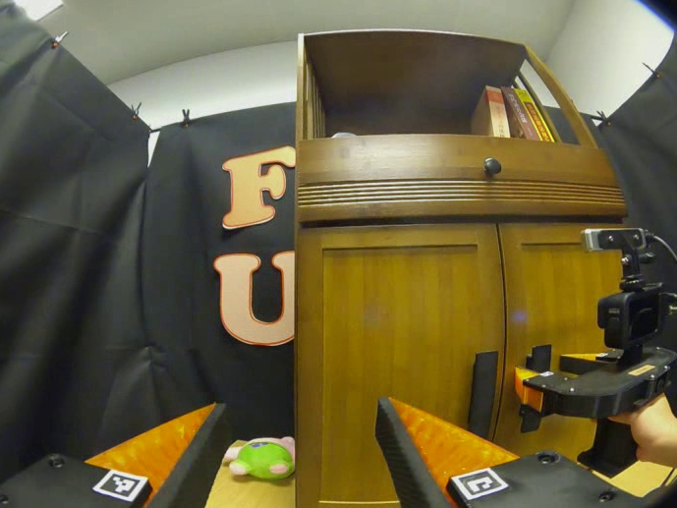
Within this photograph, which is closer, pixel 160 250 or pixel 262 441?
pixel 262 441

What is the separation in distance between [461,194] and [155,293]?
0.944 metres

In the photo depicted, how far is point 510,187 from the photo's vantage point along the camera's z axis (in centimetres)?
41.9

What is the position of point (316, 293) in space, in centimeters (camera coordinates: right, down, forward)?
(-2.8, 5.8, 40.6)

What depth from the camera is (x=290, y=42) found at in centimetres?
186.5

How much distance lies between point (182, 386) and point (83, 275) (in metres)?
0.518

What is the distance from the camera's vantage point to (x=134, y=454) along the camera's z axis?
75 mm

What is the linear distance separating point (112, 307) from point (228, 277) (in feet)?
1.268

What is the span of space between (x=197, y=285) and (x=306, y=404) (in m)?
0.740

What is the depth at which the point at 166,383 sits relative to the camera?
2.692ft

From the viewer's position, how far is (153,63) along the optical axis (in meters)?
1.900

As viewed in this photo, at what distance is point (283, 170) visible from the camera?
102.2 centimetres

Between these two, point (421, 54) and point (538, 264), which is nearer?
point (538, 264)

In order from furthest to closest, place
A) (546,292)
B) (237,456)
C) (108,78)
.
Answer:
1. (108,78)
2. (237,456)
3. (546,292)

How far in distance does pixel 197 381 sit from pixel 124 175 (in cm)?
85.0

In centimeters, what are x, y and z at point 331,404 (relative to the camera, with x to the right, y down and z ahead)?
(-0.4, 22.4, 37.1)

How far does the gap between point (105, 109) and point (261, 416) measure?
51.24 inches

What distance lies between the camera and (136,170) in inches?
37.55

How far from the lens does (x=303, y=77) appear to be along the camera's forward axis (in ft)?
1.847

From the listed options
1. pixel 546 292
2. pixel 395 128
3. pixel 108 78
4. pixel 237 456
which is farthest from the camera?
pixel 108 78

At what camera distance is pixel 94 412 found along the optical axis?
0.544 m

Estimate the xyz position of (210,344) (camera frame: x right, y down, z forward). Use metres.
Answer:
(-0.412, 0.337, 0.926)

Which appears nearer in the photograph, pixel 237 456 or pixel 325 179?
pixel 325 179
